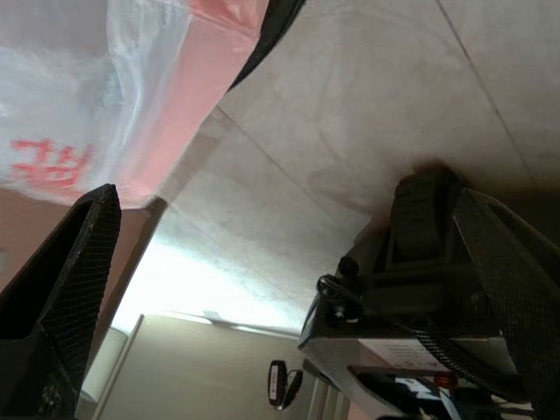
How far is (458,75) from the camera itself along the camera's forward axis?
436mm

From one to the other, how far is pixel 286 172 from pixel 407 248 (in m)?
0.20

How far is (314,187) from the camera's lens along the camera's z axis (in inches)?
25.38

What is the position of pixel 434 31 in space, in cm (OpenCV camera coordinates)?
(13.8, -16.0, 40.4)

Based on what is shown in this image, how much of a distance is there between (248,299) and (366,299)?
0.71 meters

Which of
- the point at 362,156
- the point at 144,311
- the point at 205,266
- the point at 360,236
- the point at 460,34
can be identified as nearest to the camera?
the point at 460,34

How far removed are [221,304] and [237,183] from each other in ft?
2.15

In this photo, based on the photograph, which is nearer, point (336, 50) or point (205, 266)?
point (336, 50)

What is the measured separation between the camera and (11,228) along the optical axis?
2.203ft

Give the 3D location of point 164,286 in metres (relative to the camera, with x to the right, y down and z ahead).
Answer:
(-0.340, 0.222, 1.258)

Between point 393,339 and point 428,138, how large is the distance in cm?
22.9

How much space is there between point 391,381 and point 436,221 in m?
0.29

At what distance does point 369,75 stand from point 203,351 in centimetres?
114.6

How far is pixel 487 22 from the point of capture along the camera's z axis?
388mm

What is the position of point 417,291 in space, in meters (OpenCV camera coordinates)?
(0.141, 0.085, 0.463)

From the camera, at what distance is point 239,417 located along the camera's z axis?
48.89 inches

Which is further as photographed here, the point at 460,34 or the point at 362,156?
the point at 362,156

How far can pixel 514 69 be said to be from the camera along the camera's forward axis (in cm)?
41.9

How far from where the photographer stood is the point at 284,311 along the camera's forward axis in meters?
1.17

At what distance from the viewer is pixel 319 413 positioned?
1214mm

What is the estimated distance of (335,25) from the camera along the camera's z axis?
16.55 inches

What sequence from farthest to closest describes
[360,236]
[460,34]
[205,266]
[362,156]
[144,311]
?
[144,311] → [205,266] → [360,236] → [362,156] → [460,34]
